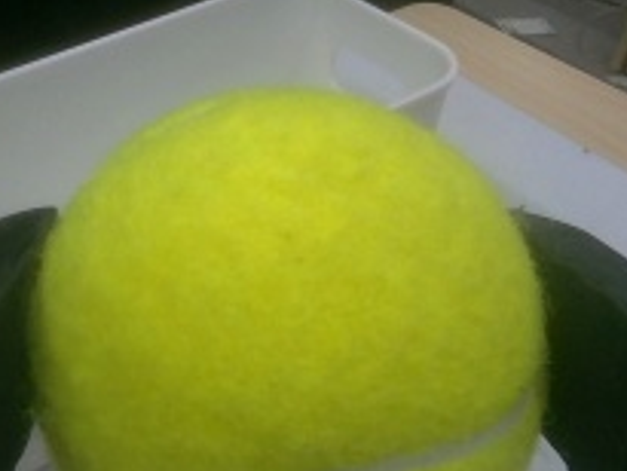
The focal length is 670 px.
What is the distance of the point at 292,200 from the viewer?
6.0 centimetres

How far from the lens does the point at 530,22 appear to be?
189.4 centimetres

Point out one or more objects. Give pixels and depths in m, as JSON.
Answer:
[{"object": "bin", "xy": [29, 145], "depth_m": 0.233}, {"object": "ball", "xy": [289, 328], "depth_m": 0.057}]

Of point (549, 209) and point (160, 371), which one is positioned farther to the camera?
point (549, 209)

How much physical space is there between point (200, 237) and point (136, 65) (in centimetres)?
20.8

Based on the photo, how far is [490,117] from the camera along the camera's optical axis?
38.4 centimetres

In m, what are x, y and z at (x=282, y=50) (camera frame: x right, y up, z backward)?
(-0.014, 0.082, -0.293)

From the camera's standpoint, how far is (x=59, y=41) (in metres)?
1.09

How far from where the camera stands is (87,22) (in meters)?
1.11

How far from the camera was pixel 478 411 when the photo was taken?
0.06 m

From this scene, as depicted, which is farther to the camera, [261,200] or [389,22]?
[389,22]

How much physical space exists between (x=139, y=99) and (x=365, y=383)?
22.3 cm

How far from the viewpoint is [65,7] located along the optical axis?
1057 mm

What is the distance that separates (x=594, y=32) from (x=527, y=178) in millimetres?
1724

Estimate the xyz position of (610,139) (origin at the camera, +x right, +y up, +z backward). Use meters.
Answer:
(0.170, 0.057, -0.413)

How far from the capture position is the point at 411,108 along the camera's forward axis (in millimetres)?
223

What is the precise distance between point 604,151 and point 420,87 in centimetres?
19.5

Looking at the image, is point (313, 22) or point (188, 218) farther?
point (313, 22)
